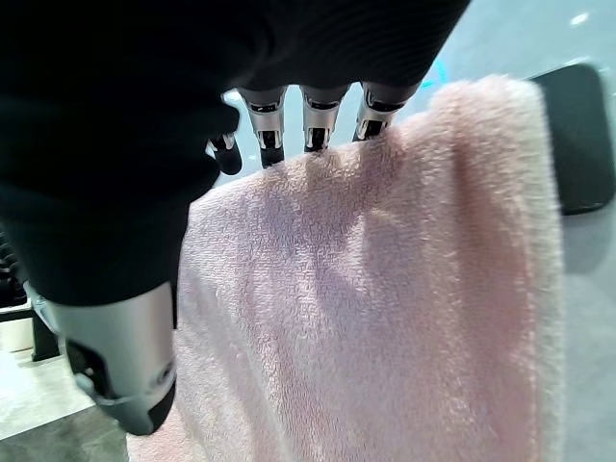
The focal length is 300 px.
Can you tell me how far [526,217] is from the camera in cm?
11.4

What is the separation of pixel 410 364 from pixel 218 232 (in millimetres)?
134

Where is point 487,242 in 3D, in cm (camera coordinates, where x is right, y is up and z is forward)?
(7.9, 0.1, 12.3)

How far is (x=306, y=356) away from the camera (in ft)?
0.55

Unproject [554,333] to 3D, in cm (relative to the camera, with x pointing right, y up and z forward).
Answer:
(10.1, -3.4, 11.6)

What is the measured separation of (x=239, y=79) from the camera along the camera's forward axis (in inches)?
2.49

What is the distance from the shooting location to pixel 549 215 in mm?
113

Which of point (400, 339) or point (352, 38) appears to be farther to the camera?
point (400, 339)

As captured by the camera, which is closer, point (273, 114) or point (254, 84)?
point (254, 84)

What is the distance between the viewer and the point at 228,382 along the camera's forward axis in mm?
198

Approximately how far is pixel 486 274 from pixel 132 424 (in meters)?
0.13

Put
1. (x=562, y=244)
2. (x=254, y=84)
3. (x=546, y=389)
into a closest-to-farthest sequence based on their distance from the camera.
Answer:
(x=254, y=84) < (x=546, y=389) < (x=562, y=244)

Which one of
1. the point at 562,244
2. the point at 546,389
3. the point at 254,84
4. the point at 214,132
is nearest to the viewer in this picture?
the point at 214,132

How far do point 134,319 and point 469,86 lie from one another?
141 millimetres

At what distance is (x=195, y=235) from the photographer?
205mm

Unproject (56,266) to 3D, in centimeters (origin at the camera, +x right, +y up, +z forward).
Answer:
(-4.2, -0.4, 5.4)

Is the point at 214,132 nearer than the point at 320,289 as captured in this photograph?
Yes

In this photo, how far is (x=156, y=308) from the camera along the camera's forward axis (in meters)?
0.07

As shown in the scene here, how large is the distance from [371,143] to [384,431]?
0.14 meters

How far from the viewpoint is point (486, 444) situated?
0.13m

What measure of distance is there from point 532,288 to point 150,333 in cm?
13.4

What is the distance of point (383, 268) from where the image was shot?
0.15 metres
